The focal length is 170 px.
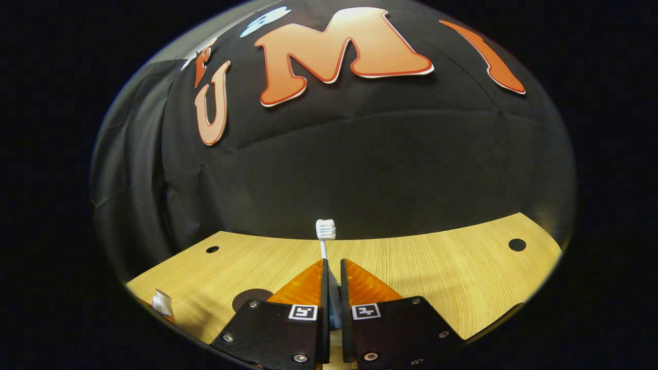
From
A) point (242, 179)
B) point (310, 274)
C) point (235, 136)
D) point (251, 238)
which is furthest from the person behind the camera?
point (251, 238)

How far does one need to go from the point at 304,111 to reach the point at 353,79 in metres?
0.12

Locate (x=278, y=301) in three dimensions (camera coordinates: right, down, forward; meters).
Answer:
(-0.031, 0.075, 0.072)

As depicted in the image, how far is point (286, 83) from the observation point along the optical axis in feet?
0.87

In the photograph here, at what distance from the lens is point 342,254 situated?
0.34 meters

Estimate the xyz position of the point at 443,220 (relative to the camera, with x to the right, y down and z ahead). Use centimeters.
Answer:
(25.2, 7.8, 30.1)

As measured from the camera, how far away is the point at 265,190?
15.70 inches

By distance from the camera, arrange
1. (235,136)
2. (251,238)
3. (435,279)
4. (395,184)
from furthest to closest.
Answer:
(251,238), (235,136), (395,184), (435,279)

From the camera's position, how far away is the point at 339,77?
0.776ft

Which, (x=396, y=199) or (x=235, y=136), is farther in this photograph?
(x=235, y=136)

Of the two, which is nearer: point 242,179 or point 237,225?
point 242,179

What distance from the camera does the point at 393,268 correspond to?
25.3 cm

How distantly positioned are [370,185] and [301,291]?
0.859 feet

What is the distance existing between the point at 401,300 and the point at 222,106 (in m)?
0.56

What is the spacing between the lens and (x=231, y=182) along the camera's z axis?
0.43m

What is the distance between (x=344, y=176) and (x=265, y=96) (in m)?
0.27

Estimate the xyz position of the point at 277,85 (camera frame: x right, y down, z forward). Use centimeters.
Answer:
(-11.6, -25.5, 27.2)

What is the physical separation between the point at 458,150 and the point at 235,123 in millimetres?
516

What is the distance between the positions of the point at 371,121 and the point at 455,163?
0.603 feet

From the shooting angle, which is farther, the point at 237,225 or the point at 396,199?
the point at 237,225

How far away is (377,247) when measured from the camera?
333 mm

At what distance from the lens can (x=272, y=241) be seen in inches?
17.30

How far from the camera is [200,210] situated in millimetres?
520
